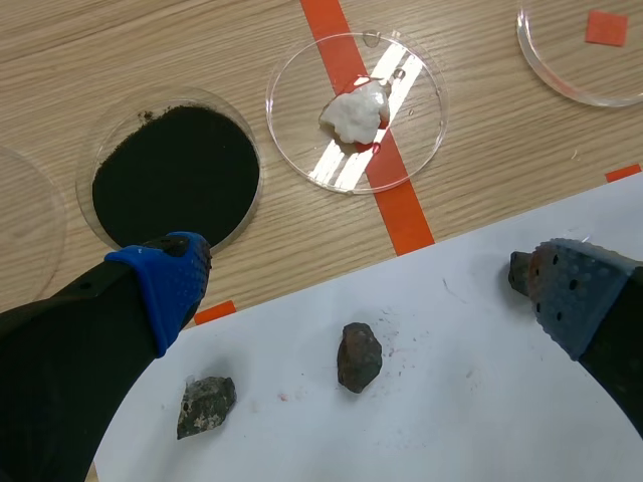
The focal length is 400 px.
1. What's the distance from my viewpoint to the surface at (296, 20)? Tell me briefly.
Maybe 0.212 meters.
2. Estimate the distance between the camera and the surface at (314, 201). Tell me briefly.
Somewhere near 0.196 meters.
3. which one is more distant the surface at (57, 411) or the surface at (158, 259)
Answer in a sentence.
The surface at (158, 259) is further away.
